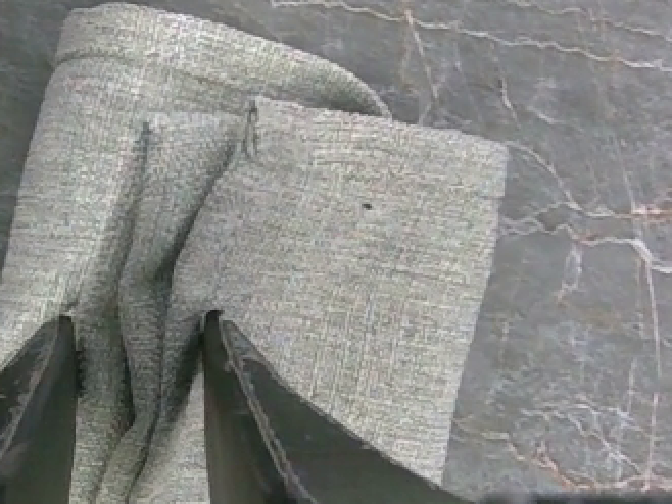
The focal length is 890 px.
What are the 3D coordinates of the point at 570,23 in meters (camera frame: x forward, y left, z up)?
(0.214, -0.051, 0.052)

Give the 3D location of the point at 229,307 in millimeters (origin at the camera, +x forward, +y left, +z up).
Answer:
(160, 20, -10)

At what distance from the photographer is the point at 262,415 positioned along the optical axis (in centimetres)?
10.0

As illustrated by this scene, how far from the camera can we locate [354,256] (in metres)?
0.167

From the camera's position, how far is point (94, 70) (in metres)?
0.152

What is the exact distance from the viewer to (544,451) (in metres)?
0.210

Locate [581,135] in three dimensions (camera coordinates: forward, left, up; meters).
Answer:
(0.214, -0.053, 0.026)

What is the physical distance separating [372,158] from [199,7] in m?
0.054

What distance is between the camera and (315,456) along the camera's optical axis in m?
0.090

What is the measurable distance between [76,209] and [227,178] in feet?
0.090

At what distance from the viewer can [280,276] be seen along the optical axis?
0.162m

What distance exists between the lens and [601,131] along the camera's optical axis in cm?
21.6

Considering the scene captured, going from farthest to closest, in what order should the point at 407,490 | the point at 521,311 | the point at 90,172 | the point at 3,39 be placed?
the point at 521,311 → the point at 3,39 → the point at 90,172 → the point at 407,490

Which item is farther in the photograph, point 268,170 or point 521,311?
point 521,311

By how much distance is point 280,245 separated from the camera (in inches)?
6.35

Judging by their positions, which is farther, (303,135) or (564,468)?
(564,468)

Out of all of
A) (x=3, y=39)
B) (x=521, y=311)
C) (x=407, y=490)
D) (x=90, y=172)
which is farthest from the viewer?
(x=521, y=311)

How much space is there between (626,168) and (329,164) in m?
0.086

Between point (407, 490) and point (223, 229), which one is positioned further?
point (223, 229)

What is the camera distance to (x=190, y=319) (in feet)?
0.519

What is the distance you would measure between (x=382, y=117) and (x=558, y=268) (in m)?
0.062
